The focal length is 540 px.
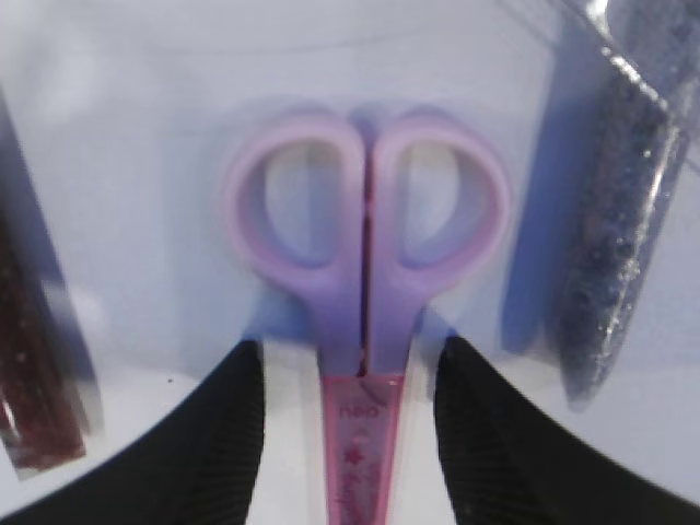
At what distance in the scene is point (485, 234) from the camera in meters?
0.10

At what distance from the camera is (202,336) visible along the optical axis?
0.12 meters

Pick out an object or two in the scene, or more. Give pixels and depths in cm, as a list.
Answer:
- dark glitter tube (617, 219): 9.3 cm

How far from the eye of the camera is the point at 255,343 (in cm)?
11.5

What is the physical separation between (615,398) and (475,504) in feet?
0.17

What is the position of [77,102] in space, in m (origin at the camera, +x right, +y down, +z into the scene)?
(-0.048, -0.024, 0.094)

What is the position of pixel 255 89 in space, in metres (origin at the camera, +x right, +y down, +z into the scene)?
(-0.017, -0.027, 0.093)

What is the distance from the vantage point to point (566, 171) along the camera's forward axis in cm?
10.0

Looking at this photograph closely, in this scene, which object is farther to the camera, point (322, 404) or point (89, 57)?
point (322, 404)

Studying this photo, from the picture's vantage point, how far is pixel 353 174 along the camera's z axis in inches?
3.72

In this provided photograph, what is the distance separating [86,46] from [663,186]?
9.9cm

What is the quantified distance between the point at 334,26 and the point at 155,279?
61 mm

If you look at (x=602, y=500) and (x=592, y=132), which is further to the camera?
(x=592, y=132)

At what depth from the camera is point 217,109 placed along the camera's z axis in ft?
0.31

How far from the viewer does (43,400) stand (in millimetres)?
112

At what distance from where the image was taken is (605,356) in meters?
0.10

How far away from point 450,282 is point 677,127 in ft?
0.15

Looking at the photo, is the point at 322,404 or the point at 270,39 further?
the point at 322,404
